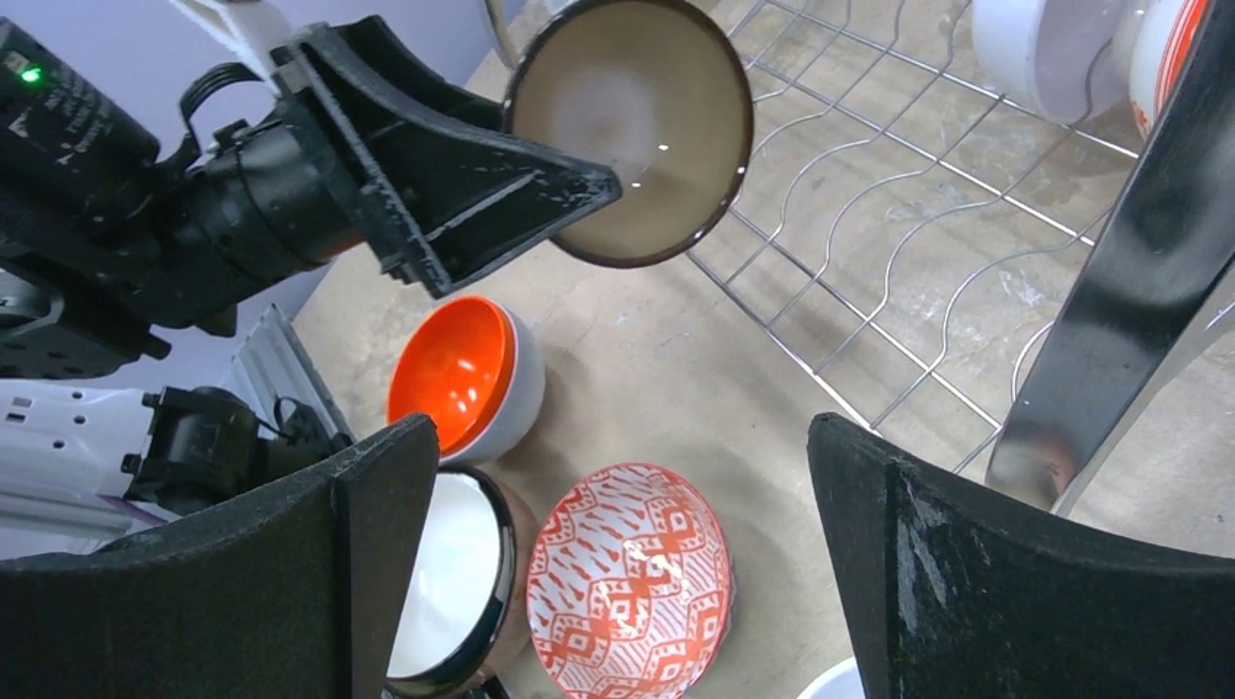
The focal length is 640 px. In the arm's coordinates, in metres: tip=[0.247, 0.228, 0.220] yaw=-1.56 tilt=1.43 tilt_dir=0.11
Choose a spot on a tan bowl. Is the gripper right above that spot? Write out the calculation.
Tan bowl: at (628, 93)
Where the gripper would land: (863, 567)
Gap right in the image ≈ -0.023 m
Gap up in the image ≈ 0.174 m
Image right, in the arm's axes = (cos(yaw), sin(yaw)) = (cos(-1.56), sin(-1.56)) = (0.011, -1.000)
Image up, in the arm's axes = (-sin(yaw), cos(yaw)) = (1.000, 0.011)
Move = gap right × image right + gap up × image up = -0.023 × (0.011, -1.000) + 0.174 × (1.000, 0.011) = (0.174, 0.025) m
Goal = tip + move = (0.247, 0.228) + (0.174, 0.025) = (0.421, 0.253) m
Distance to move = √(0.174² + 0.025²) = 0.176 m
Lined up (within 0.02 m)? 0.176 ≥ 0.02, so no
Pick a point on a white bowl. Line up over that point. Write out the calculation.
White bowl: at (507, 428)
Where the gripper would land: (863, 567)
Gap right in the image ≈ -0.189 m
Gap up in the image ≈ 0.096 m
Image right, in the arm's axes = (cos(yaw), sin(yaw)) = (cos(-1.56), sin(-1.56)) = (0.011, -1.000)
Image up, in the arm's axes = (-sin(yaw), cos(yaw)) = (1.000, 0.011)
Move = gap right × image right + gap up × image up = -0.189 × (0.011, -1.000) + 0.096 × (1.000, 0.011) = (0.094, 0.190) m
Goal = tip + move = (0.247, 0.228) + (0.094, 0.190) = (0.341, 0.418) m
Distance to move = √(0.094² + 0.190²) = 0.212 m
Lined up before moving (within 0.02 m)? 0.212 ≥ 0.02, so no
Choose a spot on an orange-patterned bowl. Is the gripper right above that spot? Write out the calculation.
Orange-patterned bowl: at (632, 568)
Where the gripper would land: (863, 567)
Gap right in the image ≈ -0.121 m
Gap up in the image ≈ 0.009 m
Image right, in the arm's axes = (cos(yaw), sin(yaw)) = (cos(-1.56), sin(-1.56)) = (0.011, -1.000)
Image up, in the arm's axes = (-sin(yaw), cos(yaw)) = (1.000, 0.011)
Move = gap right × image right + gap up × image up = -0.121 × (0.011, -1.000) + 0.009 × (1.000, 0.011) = (0.008, 0.121) m
Goal = tip + move = (0.247, 0.228) + (0.008, 0.121) = (0.255, 0.349) m
Distance to move = √(0.008² + 0.121²) = 0.121 m
Lined up (within 0.02 m)? 0.121 ≥ 0.02, so no
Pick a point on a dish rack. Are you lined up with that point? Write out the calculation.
Dish rack: at (893, 251)
Where the gripper would land: (863, 567)
Gap right in the image ≈ 0.048 m
Gap up in the image ≈ 0.166 m
Image right, in the arm's axes = (cos(yaw), sin(yaw)) = (cos(-1.56), sin(-1.56)) = (0.011, -1.000)
Image up, in the arm's axes = (-sin(yaw), cos(yaw)) = (1.000, 0.011)
Move = gap right × image right + gap up × image up = 0.048 × (0.011, -1.000) + 0.166 × (1.000, 0.011) = (0.167, -0.046) m
Goal = tip + move = (0.247, 0.228) + (0.167, -0.046) = (0.414, 0.182) m
Distance to move = √(0.167² + (-0.046)²) = 0.173 m
Lined up (within 0.02 m)? 0.173 ≥ 0.02, so no
